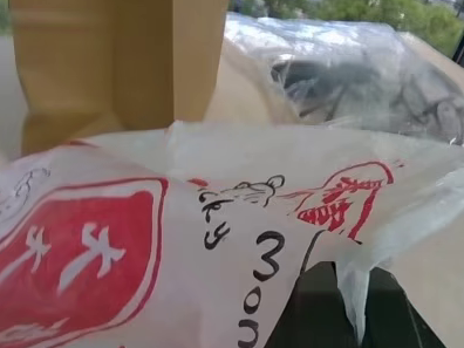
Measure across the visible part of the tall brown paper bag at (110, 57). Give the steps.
Physical size ≈ 12.4 cm
Endpoints: (16, 57), (218, 57)
Size in the image = 218 - 16 = 202 px
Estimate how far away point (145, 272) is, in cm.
13.2
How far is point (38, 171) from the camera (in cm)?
17.5
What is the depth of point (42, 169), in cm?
17.6
